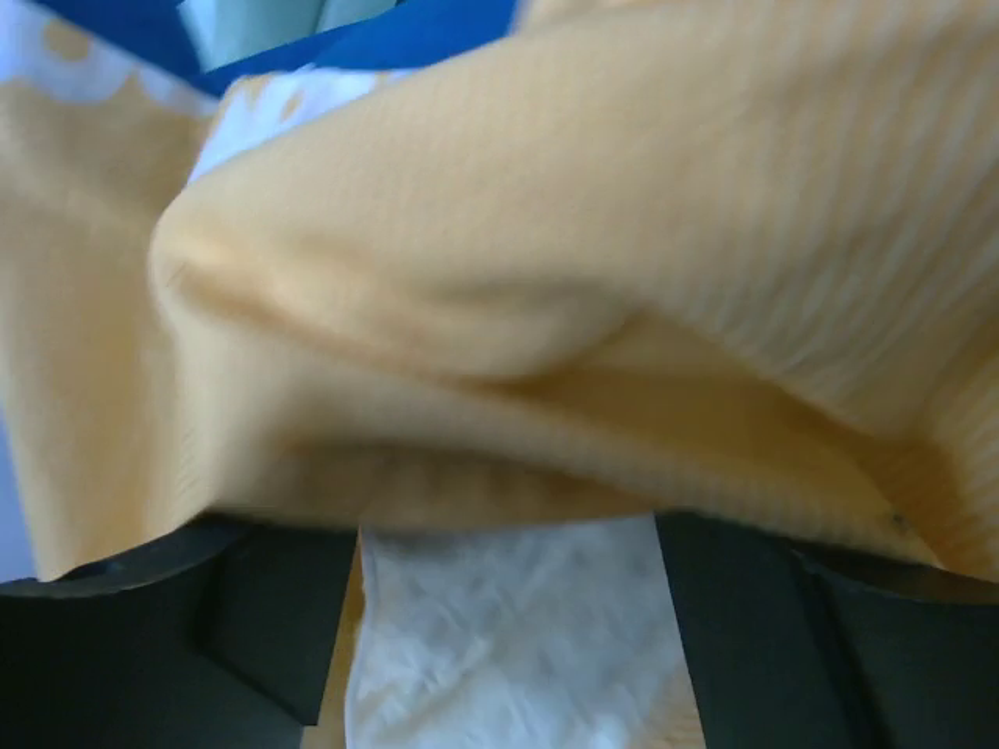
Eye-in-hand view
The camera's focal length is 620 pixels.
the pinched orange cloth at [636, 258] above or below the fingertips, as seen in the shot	above
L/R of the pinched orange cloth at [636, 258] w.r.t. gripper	right
